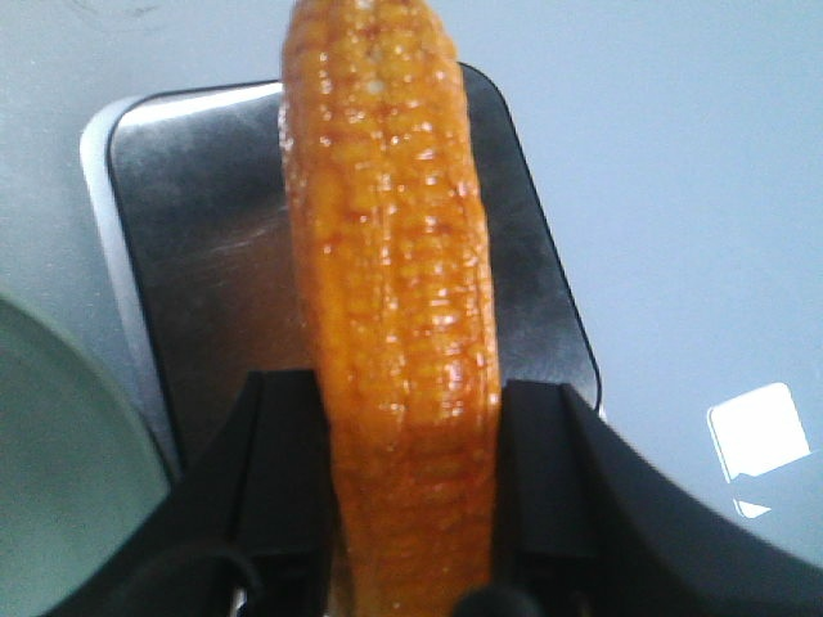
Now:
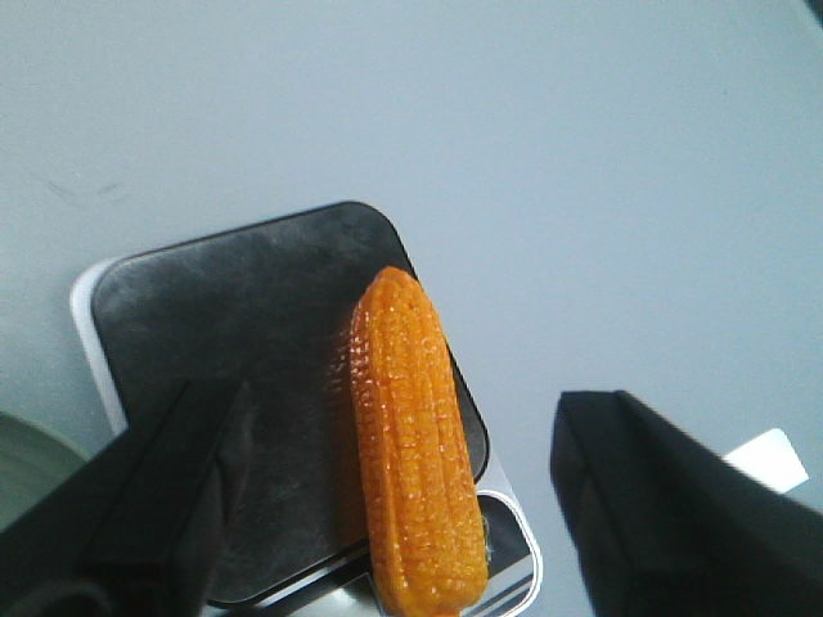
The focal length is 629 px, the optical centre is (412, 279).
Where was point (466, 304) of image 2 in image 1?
[567, 219]
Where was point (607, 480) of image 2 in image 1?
on the gripper
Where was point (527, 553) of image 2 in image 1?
hidden
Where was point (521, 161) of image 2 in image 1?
[648, 51]
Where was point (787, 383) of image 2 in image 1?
out of view
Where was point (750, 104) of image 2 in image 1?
out of view
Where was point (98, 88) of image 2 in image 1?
out of view
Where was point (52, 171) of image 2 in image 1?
out of view
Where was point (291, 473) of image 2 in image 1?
hidden
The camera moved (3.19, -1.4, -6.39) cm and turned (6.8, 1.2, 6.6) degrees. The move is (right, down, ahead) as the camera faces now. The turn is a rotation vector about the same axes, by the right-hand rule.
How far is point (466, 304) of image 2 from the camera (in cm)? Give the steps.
In image 1: (567, 219)
Lens distortion: small
With the camera's turn undone = (567, 219) rotated by (-6.8, -1.2, -6.6) degrees = (549, 277)
Shift in x = 549 − 466 = 83 px
Pixels from centre = 549 − 412 = 137 px
Depth = (focal length × move right − pixels from centre × move ahead) / shift = (629 × 3.19 − 137 × (-6.39)) / 83 = (2006.51 − (-875.43)) / 83 = 2881.94 / 83 = 34.7 cm
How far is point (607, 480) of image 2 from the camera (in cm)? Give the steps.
In image 1: it moves with the camera, so can't triangulate
Depth by eye ≈ 8.5 cm
